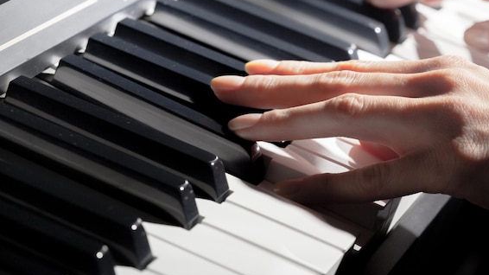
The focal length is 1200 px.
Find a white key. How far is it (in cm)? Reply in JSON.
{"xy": [269, 234], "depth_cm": 38.6}
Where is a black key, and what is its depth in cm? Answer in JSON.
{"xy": [123, 133], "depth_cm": 40.6}
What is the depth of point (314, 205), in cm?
40.8
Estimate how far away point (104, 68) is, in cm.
44.3
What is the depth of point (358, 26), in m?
0.503
